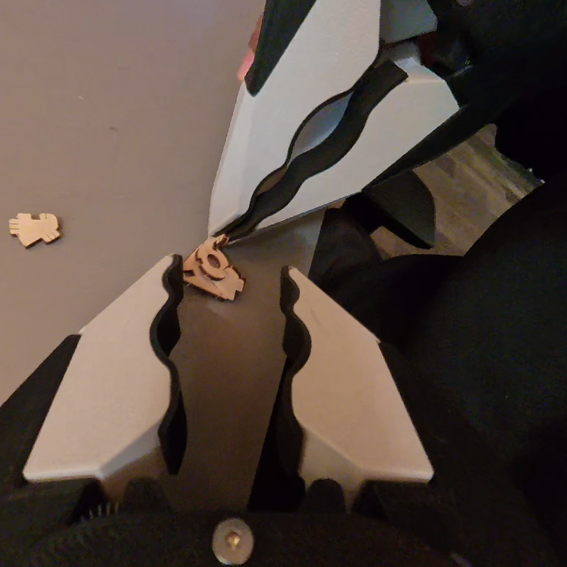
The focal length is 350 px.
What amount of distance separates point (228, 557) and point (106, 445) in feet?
0.099

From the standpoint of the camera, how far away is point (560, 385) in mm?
152

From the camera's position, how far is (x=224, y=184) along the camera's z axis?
14.0 centimetres

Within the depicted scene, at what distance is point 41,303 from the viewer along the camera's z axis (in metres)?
0.121

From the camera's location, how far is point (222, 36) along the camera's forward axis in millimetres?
252

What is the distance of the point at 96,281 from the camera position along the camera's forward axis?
13.6 cm

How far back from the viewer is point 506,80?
0.130 meters

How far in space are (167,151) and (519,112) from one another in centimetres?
25.1

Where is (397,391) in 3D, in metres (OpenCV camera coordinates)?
(0.024, 0.024, 0.082)

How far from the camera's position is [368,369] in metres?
0.087

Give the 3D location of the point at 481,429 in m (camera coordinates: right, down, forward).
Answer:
(0.080, 0.061, 0.157)

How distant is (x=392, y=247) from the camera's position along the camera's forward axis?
5.240ft

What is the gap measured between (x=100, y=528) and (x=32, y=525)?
0.013m

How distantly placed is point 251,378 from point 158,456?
9.6 centimetres

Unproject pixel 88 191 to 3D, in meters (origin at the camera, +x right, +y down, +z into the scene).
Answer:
(-0.088, -0.041, 0.149)

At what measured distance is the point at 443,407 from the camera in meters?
0.079
